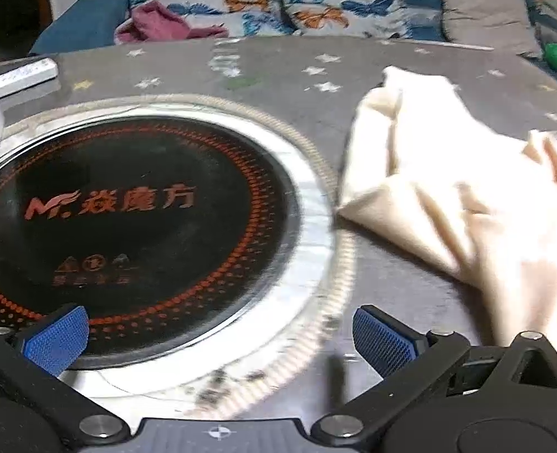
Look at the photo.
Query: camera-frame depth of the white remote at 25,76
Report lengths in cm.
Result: 36.5
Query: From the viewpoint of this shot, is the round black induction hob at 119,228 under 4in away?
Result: Nope
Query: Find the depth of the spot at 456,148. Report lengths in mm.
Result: 266
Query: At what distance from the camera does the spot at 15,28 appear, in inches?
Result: 105.0
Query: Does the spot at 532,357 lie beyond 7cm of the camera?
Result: Yep
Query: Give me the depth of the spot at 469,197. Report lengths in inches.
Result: 8.4
